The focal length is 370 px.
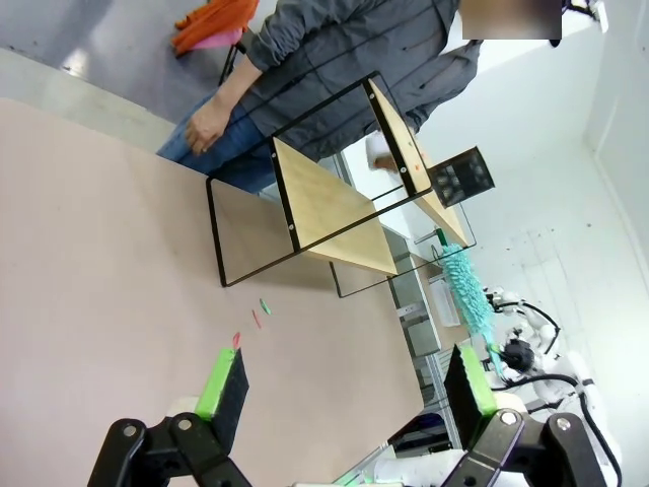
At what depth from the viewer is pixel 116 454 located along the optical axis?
0.245ft

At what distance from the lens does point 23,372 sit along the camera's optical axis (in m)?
0.271

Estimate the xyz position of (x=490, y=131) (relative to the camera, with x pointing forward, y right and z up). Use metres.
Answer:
(3.101, 1.501, 1.241)

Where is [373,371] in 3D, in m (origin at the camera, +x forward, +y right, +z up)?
(0.951, 0.112, -0.294)

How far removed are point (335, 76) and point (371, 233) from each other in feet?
1.141

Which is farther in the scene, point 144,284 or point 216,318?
point 216,318

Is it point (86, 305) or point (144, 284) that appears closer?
point (86, 305)

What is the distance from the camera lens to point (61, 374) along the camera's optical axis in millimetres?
311

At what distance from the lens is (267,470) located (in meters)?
0.499

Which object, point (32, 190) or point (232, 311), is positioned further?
point (232, 311)

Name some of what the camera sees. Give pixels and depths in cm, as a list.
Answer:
- shelf [325, 208]: 64.0 cm
- distant duster [469, 289]: 93.9 cm

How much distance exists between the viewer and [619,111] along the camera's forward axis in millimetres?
2465

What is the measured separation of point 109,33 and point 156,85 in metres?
0.484

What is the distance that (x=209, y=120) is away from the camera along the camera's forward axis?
672mm

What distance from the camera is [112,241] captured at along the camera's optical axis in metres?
0.441

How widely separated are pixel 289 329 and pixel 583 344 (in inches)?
142.71

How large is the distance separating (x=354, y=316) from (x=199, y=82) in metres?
2.121

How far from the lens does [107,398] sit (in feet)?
1.144
